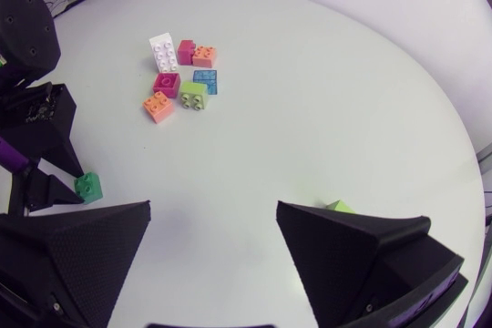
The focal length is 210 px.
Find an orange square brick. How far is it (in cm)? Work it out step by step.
Pixel: (158, 105)
Opposite edges: (149, 113), (168, 99)
Size in pixels = √((168 - 149)² + (113 - 99)²) = 24 px
Actual size ≈ 3.0 cm
Distance from the camera = focal length × actual size / size in pixels = 210 × 3.0 / 24 = 26.2 cm
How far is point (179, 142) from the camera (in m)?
0.257
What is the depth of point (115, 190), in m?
0.233
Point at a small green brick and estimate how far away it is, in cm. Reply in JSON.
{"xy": [87, 183], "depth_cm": 21.9}
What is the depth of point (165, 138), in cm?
26.0
